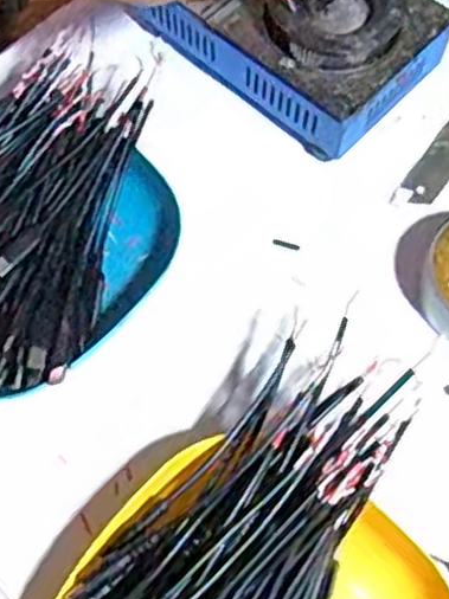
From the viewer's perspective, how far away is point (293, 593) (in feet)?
1.054

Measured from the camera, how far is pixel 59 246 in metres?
0.384

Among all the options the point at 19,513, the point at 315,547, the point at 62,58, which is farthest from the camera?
the point at 62,58

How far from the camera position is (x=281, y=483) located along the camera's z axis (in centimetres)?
32.3

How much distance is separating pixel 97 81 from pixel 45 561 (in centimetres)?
22.2

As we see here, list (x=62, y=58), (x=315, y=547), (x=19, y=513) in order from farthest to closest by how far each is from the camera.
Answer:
(x=62, y=58), (x=19, y=513), (x=315, y=547)

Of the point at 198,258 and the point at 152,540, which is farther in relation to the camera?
the point at 198,258

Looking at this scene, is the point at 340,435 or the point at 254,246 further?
the point at 254,246

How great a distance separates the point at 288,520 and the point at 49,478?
0.370ft

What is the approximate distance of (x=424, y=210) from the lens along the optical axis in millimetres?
421

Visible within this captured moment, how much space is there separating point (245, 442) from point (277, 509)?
0.102 feet

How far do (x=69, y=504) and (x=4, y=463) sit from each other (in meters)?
0.036

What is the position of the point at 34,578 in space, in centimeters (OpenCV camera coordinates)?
(-7.7, 11.2, 34.8)

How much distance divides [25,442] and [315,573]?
0.139 metres

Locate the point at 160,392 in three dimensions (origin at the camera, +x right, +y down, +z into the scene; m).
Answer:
(-0.029, 0.042, 0.382)

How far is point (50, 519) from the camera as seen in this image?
14.24 inches

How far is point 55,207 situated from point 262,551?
180 mm

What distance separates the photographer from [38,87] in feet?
1.309

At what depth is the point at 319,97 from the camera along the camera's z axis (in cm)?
39.9

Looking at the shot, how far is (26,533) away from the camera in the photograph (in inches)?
14.15

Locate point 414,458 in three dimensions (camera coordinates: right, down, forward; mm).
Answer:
(83, 69, 375)

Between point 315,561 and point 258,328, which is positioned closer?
point 315,561

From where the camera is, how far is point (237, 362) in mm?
388
